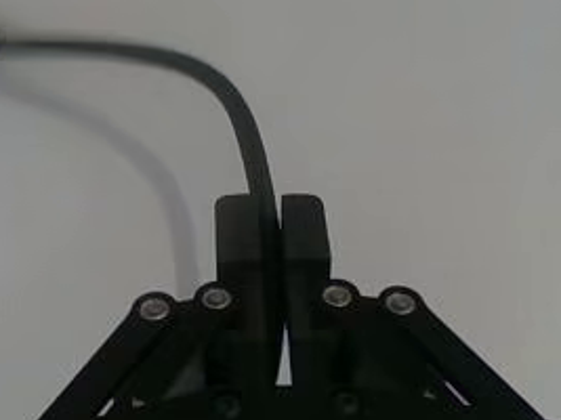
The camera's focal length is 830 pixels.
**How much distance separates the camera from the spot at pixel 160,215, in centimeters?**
25.4

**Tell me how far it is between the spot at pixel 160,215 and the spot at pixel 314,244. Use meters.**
0.095

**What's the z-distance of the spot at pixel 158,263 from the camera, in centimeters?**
24.7

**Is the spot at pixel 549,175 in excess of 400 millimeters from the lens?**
no

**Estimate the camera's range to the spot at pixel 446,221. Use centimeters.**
24.0

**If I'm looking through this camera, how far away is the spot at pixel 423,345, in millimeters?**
149

